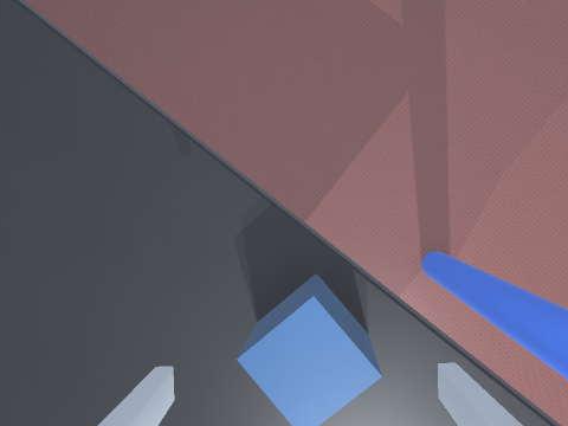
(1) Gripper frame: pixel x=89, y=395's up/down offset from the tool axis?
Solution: down 2.8 inches
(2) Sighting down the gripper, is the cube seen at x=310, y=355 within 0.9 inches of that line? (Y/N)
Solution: Y
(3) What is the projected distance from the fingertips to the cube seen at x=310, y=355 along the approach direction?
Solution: about 1.7 inches
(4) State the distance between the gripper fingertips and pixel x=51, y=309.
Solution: about 8.6 inches
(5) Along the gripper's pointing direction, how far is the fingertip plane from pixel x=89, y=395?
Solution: about 4.3 inches
